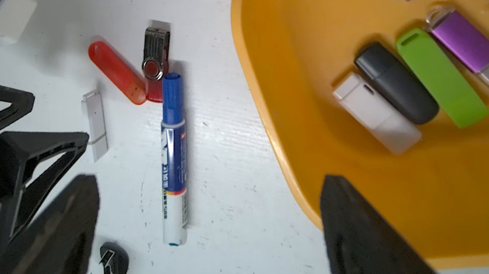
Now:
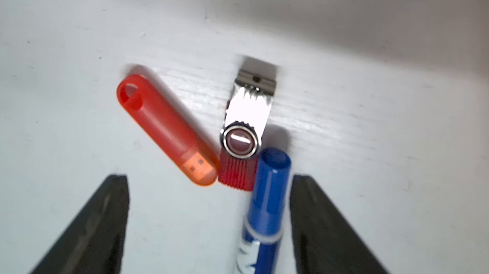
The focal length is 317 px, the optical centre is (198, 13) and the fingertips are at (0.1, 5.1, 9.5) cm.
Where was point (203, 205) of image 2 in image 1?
[144, 123]
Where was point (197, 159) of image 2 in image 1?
[134, 87]
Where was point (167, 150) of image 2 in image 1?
[117, 85]
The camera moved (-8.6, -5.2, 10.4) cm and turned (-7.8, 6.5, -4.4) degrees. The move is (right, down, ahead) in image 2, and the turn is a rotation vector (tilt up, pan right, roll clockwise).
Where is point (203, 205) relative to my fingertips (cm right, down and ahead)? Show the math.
Same point in image 1: (144, 123)
Lens distortion: small
Corrected for the turn = (144, 123) rotated by (7.8, -6.5, 4.4) degrees = (102, 73)
Shift in y = 73 − 205 = -132 px
Pixels from centre = 73 − 13 = 60 px
Depth = (focal length × move down − pixels from centre × move ahead) ÷ shift = (317 × (-5.2) − 60 × 10.4) ÷ (-132) = (-1648.4 − 624) ÷ (-132) = -2272.4 ÷ (-132) = 17.2 cm
Right of the camera ≈ 0.2 cm
Down from the camera ≈ 9.7 cm
Offset = (right, down, depth) − fingertips = (0.2, 9.7, 17.2) − (0.1, 5.1, 9.5) = (0.1, 4.6, 7.7) cm
Between the fingers? no
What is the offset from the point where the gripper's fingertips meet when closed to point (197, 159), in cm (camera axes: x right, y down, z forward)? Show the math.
Same point in image 1: (134, 87)
Lens distortion: small
Corrected for the turn = (134, 87) rotated by (7.8, -6.5, 4.4) degrees = (93, 38)
Shift in y = 38 − 159 = -121 px
Pixels from centre = 38 − 13 = 25 px
Depth = (focal length × move down − pixels from centre × move ahead) ÷ shift = (317 × (-5.2) − 25 × 10.4) ÷ (-121) = (-1648.4 − 260) ÷ (-121) = -1908.4 ÷ (-121) = 15.8 cm
Right of the camera ≈ -0.1 cm
Down from the camera ≈ 6.8 cm
Offset = (right, down, depth) − fingertips = (-0.1, 6.8, 15.8) − (0.1, 5.1, 9.5) = (-0.2, 1.7, 6.3) cm
Between the fingers? no
